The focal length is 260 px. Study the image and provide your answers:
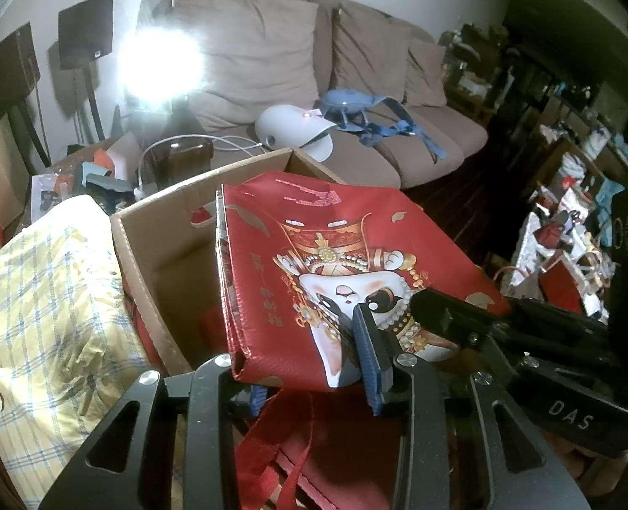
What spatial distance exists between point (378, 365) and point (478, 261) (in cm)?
141.1

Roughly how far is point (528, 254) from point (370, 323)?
916 millimetres

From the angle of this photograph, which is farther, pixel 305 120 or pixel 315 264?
pixel 305 120

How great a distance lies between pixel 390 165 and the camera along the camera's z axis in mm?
802

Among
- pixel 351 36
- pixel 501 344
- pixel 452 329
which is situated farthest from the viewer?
pixel 351 36

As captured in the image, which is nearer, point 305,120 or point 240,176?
point 240,176

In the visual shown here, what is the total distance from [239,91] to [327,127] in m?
0.32

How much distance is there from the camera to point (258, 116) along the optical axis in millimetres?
722

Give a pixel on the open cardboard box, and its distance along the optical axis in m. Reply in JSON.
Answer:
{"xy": [148, 269], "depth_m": 0.277}

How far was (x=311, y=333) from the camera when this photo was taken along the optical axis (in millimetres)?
101

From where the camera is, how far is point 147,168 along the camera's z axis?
0.39 metres

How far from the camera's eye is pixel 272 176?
0.21 m

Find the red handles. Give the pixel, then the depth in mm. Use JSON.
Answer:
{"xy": [274, 445], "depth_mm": 116}

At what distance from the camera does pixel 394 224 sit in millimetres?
182

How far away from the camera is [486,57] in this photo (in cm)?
155.4

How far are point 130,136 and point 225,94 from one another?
0.31 meters

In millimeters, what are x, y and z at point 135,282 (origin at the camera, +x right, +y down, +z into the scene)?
(-140, 23, 169)

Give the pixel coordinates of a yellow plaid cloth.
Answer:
[43, 311]

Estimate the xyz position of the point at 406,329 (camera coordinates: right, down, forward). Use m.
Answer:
(0.049, 0.040, 0.127)

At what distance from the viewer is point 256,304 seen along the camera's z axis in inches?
3.80

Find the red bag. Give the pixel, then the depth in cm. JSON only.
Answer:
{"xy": [338, 277], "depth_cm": 14.9}

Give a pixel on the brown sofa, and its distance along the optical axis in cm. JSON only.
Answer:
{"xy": [274, 79], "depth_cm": 70.7}
